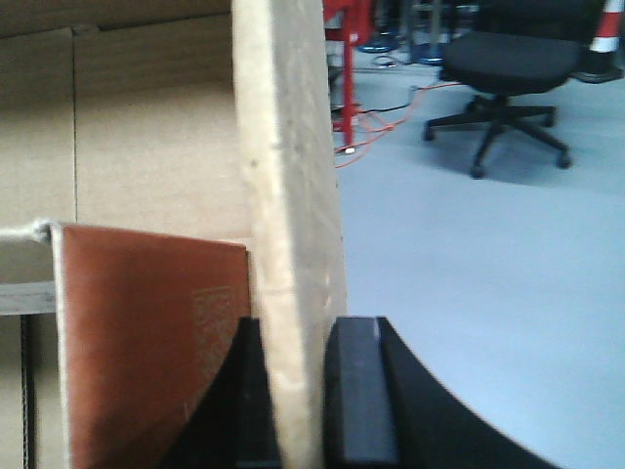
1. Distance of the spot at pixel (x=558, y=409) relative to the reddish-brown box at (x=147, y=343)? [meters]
1.429 meters
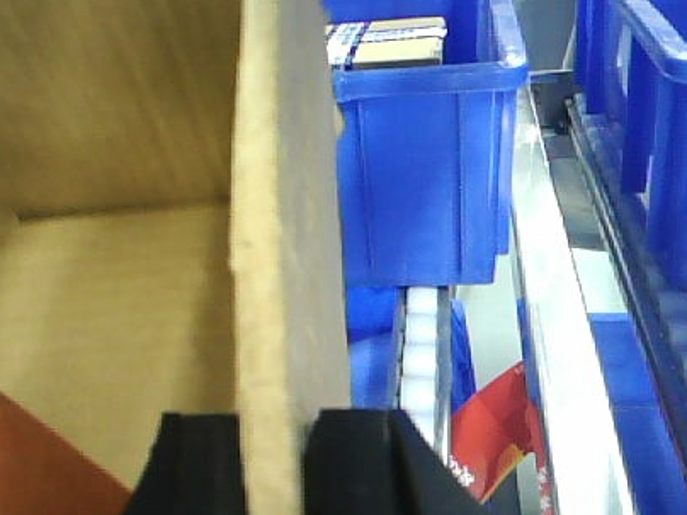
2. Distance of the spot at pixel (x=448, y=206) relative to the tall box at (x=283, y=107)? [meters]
0.527 meters
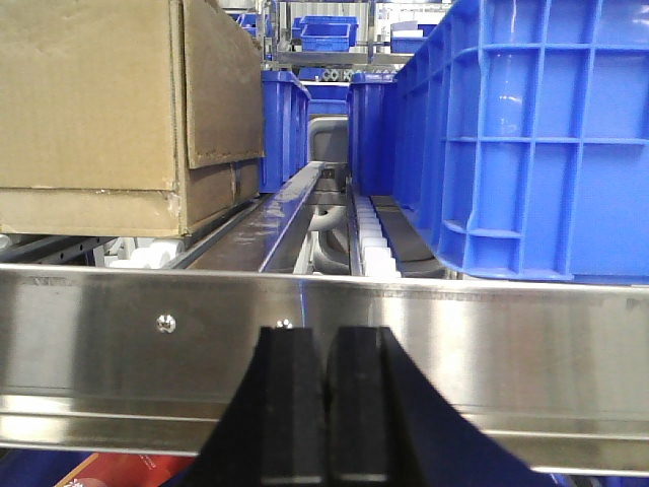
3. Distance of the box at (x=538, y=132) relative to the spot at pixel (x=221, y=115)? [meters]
0.288 meters
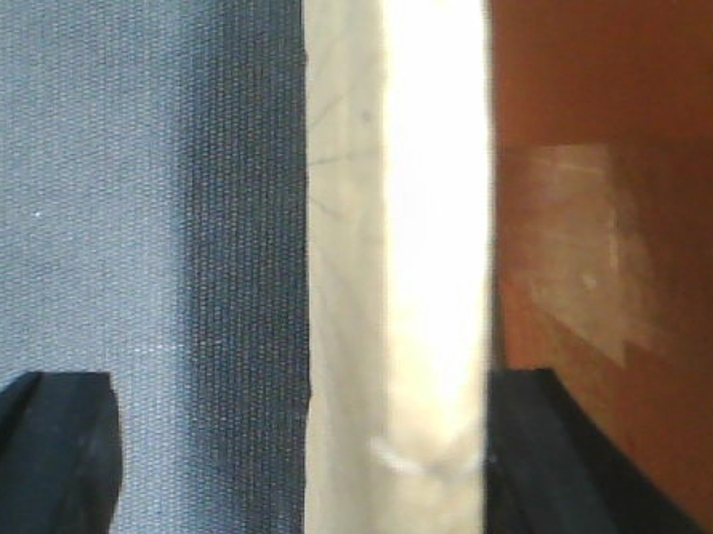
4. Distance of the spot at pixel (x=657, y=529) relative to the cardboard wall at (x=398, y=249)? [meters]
0.038 meters
